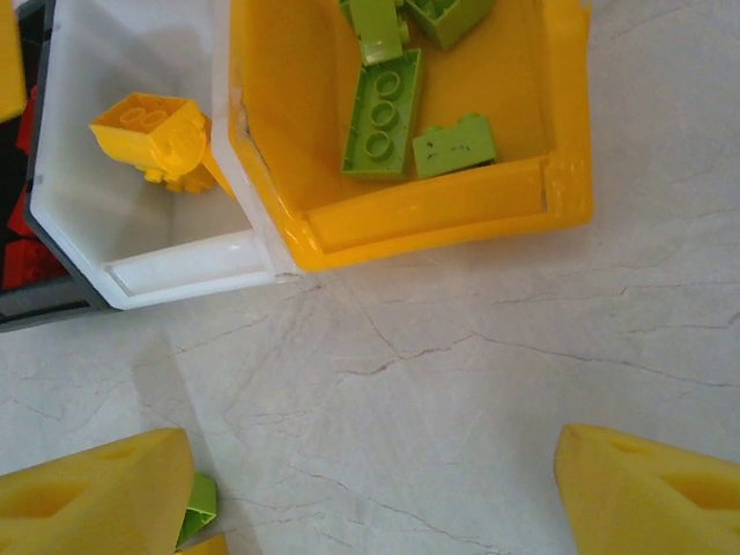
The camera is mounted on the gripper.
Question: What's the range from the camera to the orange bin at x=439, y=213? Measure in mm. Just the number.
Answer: 173

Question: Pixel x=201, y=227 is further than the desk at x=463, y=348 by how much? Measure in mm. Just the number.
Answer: 75

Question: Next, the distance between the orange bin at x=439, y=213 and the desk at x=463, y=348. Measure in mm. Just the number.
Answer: 63

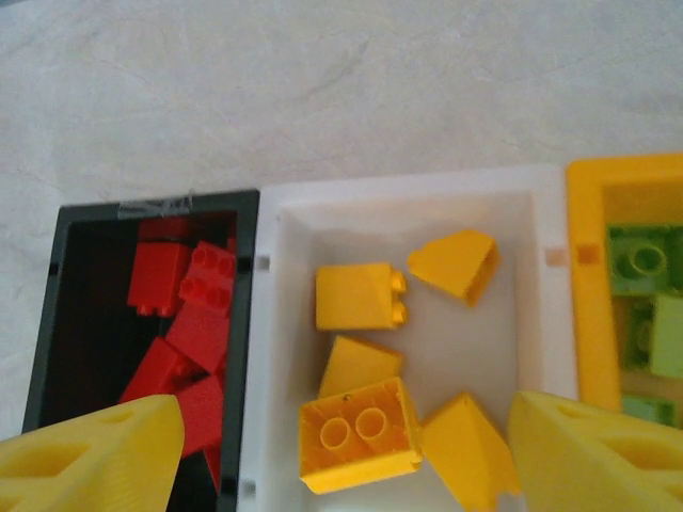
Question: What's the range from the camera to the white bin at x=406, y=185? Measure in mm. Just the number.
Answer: 166

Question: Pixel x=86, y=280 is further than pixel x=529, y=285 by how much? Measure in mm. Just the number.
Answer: 61

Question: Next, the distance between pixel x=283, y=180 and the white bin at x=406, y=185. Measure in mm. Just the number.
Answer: 127

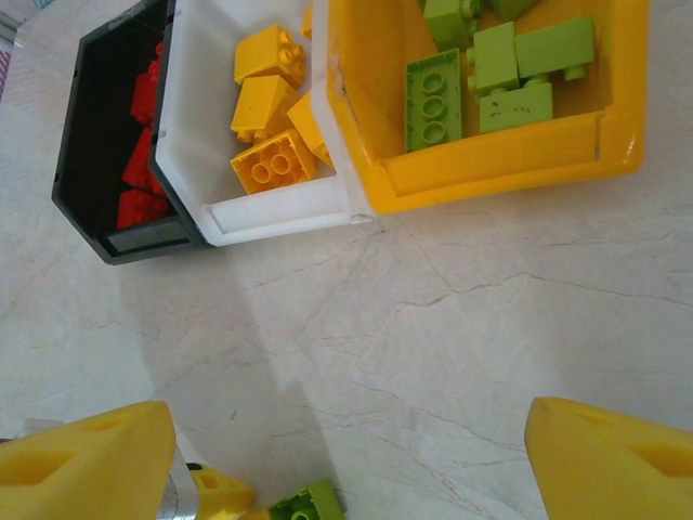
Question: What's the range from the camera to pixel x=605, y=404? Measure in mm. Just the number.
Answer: 183

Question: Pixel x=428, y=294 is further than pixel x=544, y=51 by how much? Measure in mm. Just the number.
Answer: 41

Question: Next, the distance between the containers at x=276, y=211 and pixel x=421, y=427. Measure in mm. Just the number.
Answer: 144

